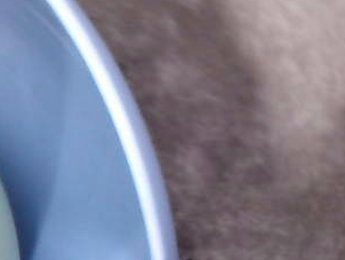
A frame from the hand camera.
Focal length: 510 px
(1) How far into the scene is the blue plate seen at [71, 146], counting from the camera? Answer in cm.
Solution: about 13.9 cm
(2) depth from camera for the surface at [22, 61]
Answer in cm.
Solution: about 14.4 cm
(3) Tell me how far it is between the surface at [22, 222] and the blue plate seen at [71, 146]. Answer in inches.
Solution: about 1.3 in
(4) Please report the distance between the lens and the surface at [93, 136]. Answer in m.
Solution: about 0.134 m
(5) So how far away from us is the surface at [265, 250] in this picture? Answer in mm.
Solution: about 119 mm
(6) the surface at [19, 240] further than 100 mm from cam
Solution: yes
